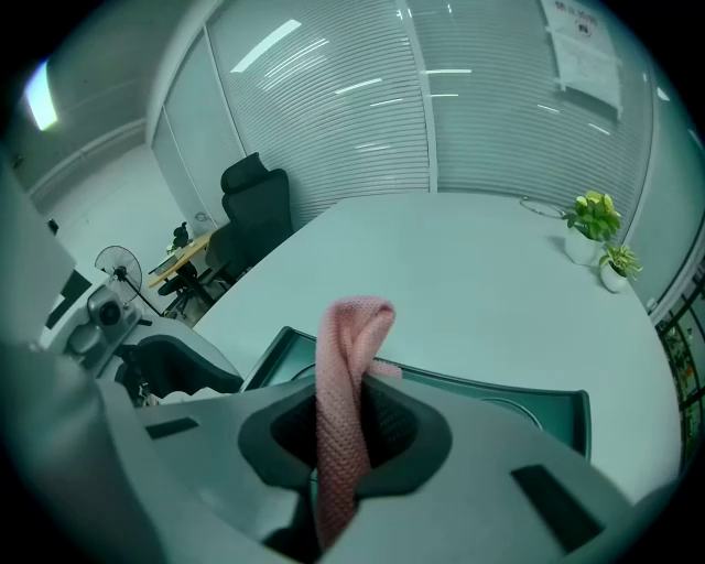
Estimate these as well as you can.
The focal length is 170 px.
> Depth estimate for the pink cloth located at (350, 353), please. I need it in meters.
Depth: 0.094 m.
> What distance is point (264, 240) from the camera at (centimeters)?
97.5 cm.
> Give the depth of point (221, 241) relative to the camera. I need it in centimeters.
94.4 cm from the camera.
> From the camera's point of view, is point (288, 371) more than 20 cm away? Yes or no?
no
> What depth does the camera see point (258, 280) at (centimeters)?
37.9 cm from the camera.
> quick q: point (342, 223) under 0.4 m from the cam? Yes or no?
no
